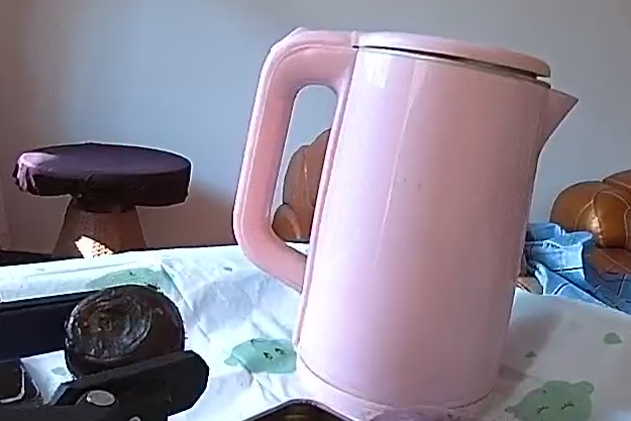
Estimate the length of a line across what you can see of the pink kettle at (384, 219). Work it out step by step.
Physical size ~ 18.5 cm
Edges: (238, 188), (521, 249)
Size in the image = sqrt((521 - 238)**2 + (249 - 188)**2) = 289 px
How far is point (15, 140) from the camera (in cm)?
204.6
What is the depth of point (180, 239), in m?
2.372
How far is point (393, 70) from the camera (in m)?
0.328
